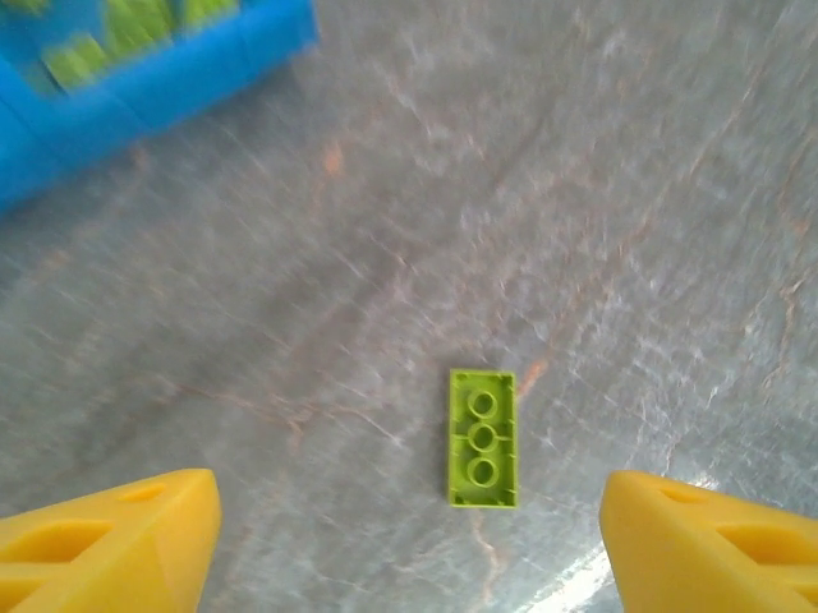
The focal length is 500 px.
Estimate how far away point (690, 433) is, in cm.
26.8
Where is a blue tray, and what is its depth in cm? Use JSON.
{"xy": [55, 133], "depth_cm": 23.9}
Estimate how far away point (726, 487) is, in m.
0.26
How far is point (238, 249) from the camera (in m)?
0.28
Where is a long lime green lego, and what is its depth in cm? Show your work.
Location: (481, 395)
Edge pixels: (483, 370), (483, 506)
Apparent size = 506 - 370 = 136 px
Real size ≈ 6.4 cm
Distance from the camera = focal length · real size / apparent size = 500 · 6.4 / 136 = 23.5 cm
